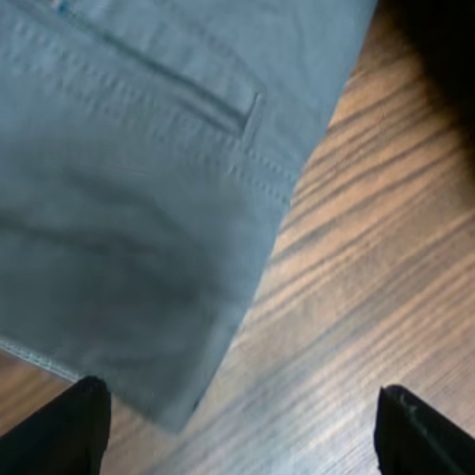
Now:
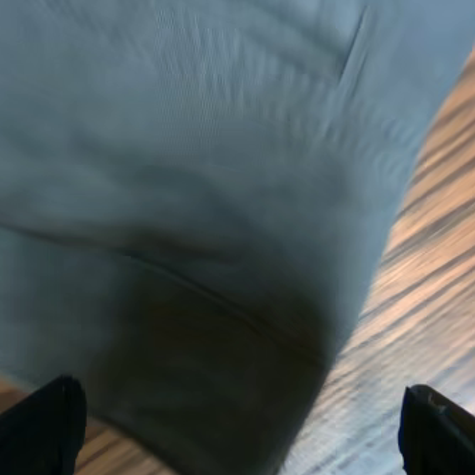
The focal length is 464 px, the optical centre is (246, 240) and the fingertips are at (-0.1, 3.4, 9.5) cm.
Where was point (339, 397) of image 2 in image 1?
[242, 358]
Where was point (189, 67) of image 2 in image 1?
[142, 126]
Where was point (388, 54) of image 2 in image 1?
[276, 119]
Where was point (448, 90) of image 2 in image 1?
[317, 142]
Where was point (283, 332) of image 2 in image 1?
[203, 308]
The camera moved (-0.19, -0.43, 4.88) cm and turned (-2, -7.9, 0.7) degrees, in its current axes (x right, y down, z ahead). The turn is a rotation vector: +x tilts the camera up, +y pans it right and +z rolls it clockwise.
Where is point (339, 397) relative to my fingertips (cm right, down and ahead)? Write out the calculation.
Same point in image 1: (242, 358)
Lens distortion: small
Without the rotation = (242, 358) rotated by (2, 7.9, -0.7) degrees = (307, 341)
Shift in y = 341 − 397 = -56 px
Pixels from centre = 341 − 240 = 101 px
Depth = (focal length × move down − pixels from centre × move ahead) ÷ shift = (464 × (-0.43) − 101 × 4.88) ÷ (-56) = (-199.52 − 492.88) ÷ (-56) = -692.4 ÷ (-56) = 12.4 cm
Right of the camera = (x − centre x) × depth ÷ focal length = (339 − 246) × 12.4 ÷ 464 = 2.5 cm
Down from the camera = (y − centre y) × depth ÷ focal length = (397 − 240) × 12.4 ÷ 464 = 4.2 cm
Offset = (right, down, depth) − fingertips = (2.5, 4.2, 12.4) − (-0.1, 3.4, 9.5) = (2.6, 0.8, 2.9) cm
Is that point where the fingertips would close? no
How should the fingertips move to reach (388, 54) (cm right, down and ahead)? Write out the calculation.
Same point in image 1: (276, 119)
Lens distortion: small
Without the rotation = (276, 119) rotated by (2, 7.9, -0.7) degrees = (340, 98)
Shift in x = 340 − 388 = -48 px
Pixels from centre = 340 − 246 = 94 px
Depth = (focal length × move right − pixels from centre × move ahead) ÷ shift = (464 × (-0.19) − 94 × 4.88) ÷ (-48) = (-88.16 − 458.72) ÷ (-48) = -546.88 ÷ (-48) = 11.4 cm
Right of the camera = (x − centre x) × depth ÷ focal length = (388 − 246) × 11.4 ÷ 464 = 3.5 cm
Down from the camera = (y − centre y) × depth ÷ focal length = (54 − 240) × 11.4 ÷ 464 = -4.6 cm
Offset = (right, down, depth) − fingertips = (3.5, -4.6, 11.4) − (-0.1, 3.4, 9.5) = (3.6, -8.0, 1.9) cm
Is that point where the fingertips would close? no
